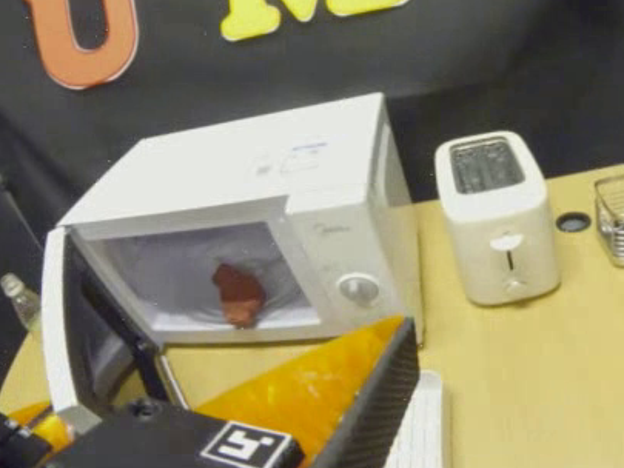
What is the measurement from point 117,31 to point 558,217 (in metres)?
0.908

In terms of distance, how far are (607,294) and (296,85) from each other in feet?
2.241

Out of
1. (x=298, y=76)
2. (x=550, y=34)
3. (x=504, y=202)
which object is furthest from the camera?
(x=298, y=76)

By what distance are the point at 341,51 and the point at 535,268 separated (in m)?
0.565

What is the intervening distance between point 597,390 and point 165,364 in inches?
22.92

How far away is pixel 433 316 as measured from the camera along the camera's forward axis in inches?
24.98

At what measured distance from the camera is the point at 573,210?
0.723m

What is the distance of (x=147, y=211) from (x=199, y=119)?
44.2 cm

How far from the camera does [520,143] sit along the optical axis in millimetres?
635

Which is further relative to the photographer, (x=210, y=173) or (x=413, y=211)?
(x=413, y=211)

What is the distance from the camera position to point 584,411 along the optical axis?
425 millimetres

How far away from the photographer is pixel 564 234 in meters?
0.671

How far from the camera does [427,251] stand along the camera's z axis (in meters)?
0.758

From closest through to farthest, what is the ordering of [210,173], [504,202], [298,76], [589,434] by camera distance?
[589,434]
[504,202]
[210,173]
[298,76]

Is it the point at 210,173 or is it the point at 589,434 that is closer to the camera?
the point at 589,434

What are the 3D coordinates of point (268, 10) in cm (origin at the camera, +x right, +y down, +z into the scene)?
(-11.1, -45.0, 83.2)

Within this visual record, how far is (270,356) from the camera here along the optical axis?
66.3 cm

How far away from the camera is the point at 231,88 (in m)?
0.922

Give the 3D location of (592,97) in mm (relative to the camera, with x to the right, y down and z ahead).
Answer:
(518, -286, 773)

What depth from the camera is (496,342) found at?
1.816ft

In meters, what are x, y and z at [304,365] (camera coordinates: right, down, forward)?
(-0.005, 0.040, 0.130)
